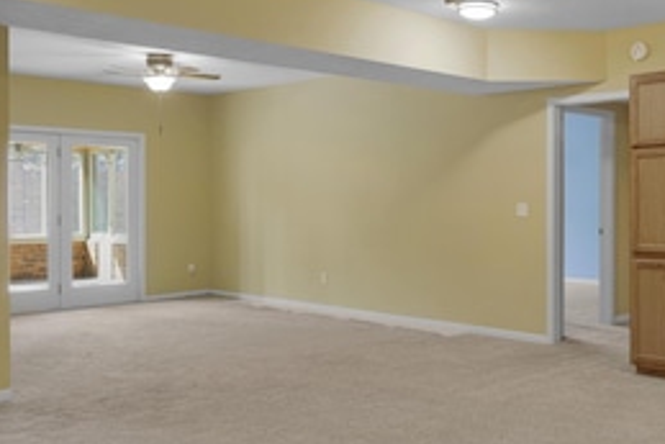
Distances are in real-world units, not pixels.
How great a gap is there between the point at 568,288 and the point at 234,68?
528 cm

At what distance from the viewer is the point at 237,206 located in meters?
10.9

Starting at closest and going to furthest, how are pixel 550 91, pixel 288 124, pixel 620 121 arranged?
pixel 550 91, pixel 620 121, pixel 288 124

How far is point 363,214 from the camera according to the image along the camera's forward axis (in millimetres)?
9040

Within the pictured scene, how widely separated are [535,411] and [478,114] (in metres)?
3.55

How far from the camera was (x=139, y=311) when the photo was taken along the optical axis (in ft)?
32.3

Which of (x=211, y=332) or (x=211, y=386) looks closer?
(x=211, y=386)

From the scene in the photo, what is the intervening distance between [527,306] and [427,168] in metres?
1.79

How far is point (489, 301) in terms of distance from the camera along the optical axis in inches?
302

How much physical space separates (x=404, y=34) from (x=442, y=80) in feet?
2.70

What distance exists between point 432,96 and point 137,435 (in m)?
4.61

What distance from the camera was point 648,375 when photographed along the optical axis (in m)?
5.74

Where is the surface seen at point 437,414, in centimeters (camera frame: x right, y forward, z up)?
(64, 496, -114)

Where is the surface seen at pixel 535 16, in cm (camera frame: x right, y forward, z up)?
(155, 614, 157)

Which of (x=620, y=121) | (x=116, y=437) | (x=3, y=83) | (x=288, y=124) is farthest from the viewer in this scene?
(x=288, y=124)

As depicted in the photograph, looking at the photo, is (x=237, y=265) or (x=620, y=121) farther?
(x=237, y=265)

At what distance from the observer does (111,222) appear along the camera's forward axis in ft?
35.5

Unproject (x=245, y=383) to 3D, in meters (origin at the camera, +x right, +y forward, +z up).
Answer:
(-0.56, 5.97, -1.11)

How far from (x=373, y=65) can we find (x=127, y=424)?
2923mm

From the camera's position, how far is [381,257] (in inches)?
347

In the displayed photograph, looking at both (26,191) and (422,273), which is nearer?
(422,273)

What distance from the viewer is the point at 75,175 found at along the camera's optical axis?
1051cm

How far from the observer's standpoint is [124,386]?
238 inches
